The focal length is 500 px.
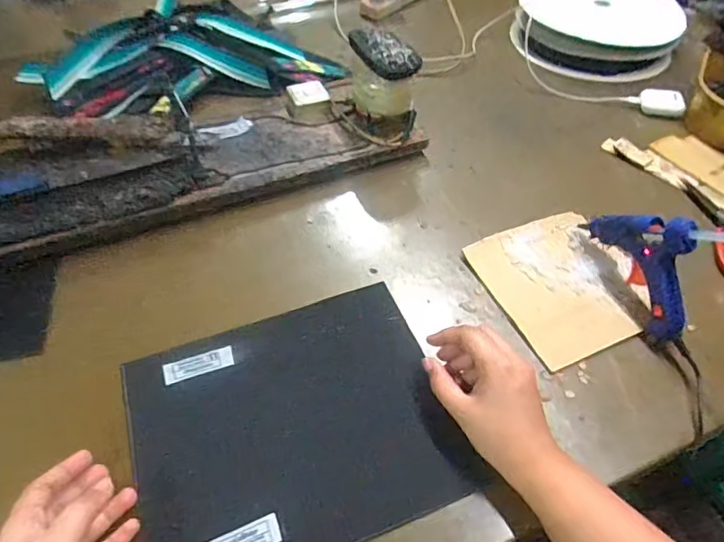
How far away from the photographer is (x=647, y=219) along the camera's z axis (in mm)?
466

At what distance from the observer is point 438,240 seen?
54.7 centimetres

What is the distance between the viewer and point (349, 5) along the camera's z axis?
87.5cm

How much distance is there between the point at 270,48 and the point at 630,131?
1.709ft

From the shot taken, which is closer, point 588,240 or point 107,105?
point 588,240

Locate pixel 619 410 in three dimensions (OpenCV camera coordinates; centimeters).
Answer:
(22.3, 12.1, 43.4)

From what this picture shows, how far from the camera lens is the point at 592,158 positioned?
65.5 centimetres

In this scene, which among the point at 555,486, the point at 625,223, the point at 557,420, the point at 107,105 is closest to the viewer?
the point at 555,486

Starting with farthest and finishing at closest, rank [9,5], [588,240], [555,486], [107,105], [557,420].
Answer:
1. [9,5]
2. [107,105]
3. [588,240]
4. [557,420]
5. [555,486]

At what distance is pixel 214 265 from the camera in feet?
1.76

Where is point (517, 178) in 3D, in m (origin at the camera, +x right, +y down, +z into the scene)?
(0.197, -0.116, 0.632)

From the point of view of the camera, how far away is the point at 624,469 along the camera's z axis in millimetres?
397

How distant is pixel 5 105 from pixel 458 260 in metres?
0.79

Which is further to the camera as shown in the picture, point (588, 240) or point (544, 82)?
point (544, 82)

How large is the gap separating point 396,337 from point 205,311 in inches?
7.69

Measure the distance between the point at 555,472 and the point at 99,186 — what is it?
0.51 meters

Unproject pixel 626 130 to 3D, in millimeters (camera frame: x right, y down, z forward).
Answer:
(357, -190, 674)

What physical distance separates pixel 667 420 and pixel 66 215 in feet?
1.97

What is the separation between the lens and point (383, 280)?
512 mm

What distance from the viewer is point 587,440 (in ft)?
1.36

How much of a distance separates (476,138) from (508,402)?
1.341 feet

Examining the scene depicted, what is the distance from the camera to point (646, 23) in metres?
0.79

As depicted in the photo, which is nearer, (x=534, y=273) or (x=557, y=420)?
(x=557, y=420)
